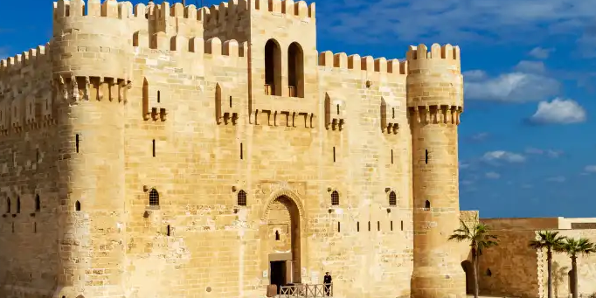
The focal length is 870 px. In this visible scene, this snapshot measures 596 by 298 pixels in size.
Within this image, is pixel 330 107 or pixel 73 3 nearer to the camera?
pixel 73 3

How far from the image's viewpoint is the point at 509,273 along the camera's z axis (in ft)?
134

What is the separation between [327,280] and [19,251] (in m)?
12.6

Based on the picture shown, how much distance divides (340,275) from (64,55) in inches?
591

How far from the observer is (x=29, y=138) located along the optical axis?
33241 mm

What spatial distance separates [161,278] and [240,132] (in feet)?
21.8

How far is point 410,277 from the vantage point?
130 feet

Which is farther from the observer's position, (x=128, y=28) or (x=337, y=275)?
(x=337, y=275)

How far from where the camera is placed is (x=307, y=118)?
36471 mm

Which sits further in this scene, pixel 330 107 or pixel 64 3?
pixel 330 107

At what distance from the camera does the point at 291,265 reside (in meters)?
36.4

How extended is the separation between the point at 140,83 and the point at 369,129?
37.2 feet

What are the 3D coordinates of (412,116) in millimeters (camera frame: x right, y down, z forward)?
(5279, -1498, 40143)

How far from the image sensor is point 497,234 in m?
41.6

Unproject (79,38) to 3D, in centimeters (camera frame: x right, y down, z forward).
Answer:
(-768, -386, 3021)

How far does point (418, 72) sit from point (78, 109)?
16669 mm

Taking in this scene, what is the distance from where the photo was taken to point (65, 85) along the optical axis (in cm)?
3034

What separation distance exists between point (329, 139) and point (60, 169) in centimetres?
1193

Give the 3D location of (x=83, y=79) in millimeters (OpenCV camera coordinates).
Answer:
(-7519, -2420, 30193)

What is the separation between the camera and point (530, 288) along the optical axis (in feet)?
131

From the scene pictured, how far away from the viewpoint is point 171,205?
106ft
